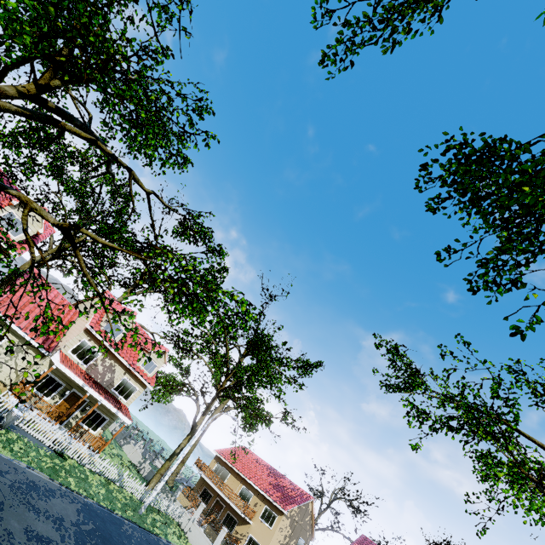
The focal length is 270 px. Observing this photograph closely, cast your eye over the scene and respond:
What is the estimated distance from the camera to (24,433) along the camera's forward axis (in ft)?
53.2

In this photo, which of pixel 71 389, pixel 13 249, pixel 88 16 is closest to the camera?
pixel 88 16

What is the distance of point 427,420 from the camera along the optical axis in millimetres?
18547

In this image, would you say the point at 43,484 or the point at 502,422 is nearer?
the point at 43,484

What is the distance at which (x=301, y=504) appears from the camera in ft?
109

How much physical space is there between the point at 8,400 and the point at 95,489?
7704 mm

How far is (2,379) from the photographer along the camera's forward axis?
1878cm

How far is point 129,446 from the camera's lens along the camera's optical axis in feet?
112

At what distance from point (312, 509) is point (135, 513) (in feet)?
86.9

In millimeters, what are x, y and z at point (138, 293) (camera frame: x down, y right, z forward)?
(3048, -19595, 39812)

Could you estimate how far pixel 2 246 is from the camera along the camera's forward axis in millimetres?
17672

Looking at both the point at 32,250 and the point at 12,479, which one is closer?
the point at 32,250

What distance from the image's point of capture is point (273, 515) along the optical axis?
31.5m

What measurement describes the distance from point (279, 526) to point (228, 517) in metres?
6.61

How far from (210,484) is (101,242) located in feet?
129

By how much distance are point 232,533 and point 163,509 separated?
1316cm

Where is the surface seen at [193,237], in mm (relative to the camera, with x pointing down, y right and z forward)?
(-1636, -3647, 12617)

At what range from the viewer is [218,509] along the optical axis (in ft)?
112

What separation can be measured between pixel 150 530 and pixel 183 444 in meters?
8.94

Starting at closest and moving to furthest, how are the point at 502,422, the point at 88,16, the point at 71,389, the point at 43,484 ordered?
the point at 88,16, the point at 43,484, the point at 502,422, the point at 71,389

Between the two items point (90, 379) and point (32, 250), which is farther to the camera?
point (90, 379)

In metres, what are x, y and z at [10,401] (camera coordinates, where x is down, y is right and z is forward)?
(7.56, -15.34, 15.97)

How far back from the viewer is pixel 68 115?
784 centimetres
